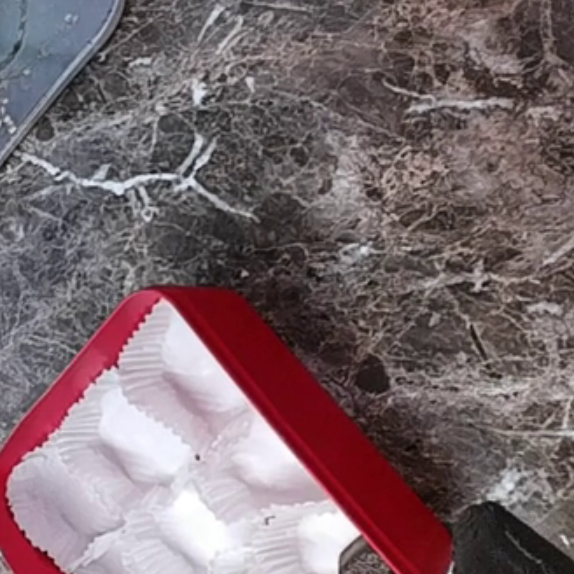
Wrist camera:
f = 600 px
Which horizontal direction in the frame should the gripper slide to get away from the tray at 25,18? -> Right
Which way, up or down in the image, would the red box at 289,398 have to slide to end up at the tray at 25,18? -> Up
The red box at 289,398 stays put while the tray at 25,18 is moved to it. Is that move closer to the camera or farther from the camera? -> Closer
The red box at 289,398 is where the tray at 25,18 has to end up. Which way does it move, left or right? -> Right
